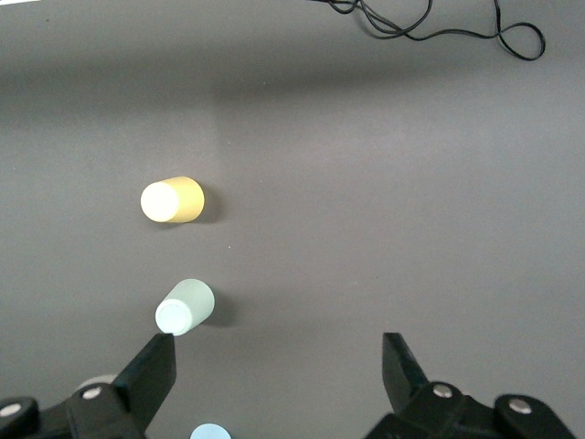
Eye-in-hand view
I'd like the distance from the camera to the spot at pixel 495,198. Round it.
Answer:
56 centimeters
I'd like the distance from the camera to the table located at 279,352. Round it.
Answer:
61 centimeters
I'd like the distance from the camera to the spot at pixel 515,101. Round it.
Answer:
55 centimeters
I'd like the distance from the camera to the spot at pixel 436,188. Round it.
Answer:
57 centimeters
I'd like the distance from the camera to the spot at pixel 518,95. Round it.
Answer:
55 centimeters
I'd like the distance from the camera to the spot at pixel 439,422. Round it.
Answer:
9 centimeters
